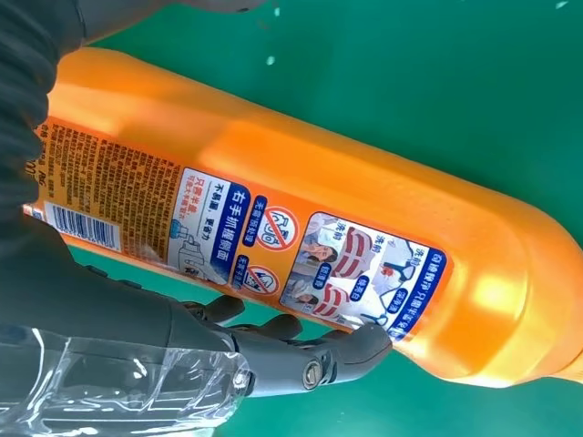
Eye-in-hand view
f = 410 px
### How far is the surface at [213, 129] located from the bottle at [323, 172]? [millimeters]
About 43mm.

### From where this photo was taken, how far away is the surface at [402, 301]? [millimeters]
About 156mm.

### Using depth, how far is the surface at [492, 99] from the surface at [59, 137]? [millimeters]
About 173mm.

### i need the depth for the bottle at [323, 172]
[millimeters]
About 148mm.

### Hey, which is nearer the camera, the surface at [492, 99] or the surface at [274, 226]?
The surface at [274, 226].

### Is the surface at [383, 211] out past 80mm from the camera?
Yes.

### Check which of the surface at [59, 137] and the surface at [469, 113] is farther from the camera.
The surface at [469, 113].

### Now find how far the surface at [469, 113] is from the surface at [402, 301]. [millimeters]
About 87mm.

